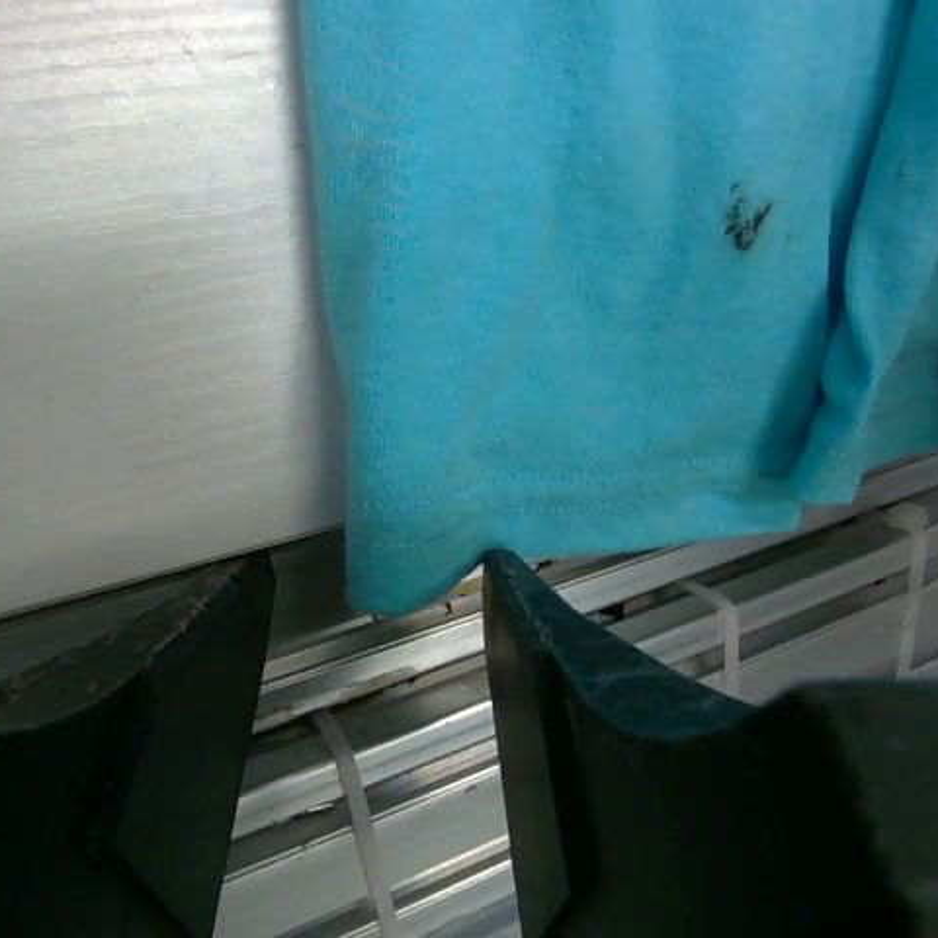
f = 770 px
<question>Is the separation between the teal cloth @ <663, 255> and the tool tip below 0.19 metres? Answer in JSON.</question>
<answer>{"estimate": true}</answer>
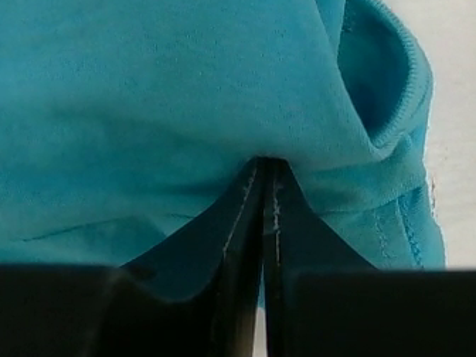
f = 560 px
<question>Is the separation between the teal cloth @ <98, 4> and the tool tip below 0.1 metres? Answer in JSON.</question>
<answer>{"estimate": true}</answer>
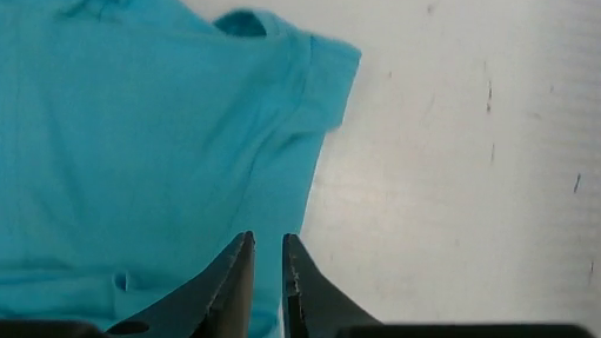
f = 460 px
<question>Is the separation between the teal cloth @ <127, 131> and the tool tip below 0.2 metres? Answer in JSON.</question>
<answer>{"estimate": true}</answer>
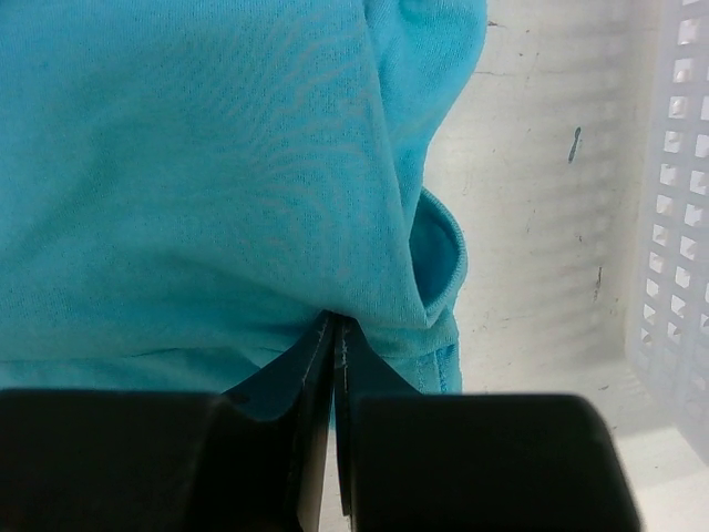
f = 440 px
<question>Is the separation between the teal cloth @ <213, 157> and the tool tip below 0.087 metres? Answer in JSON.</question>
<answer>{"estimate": true}</answer>
